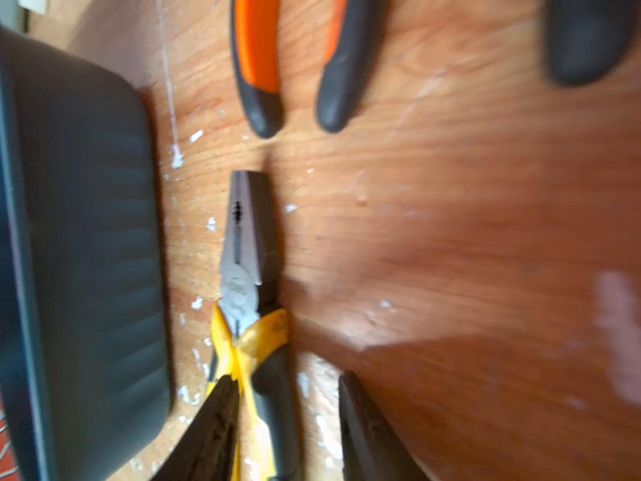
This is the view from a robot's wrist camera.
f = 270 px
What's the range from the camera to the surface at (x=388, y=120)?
3.3 in
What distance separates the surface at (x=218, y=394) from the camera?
3.1 in
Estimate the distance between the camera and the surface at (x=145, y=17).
5.6 in
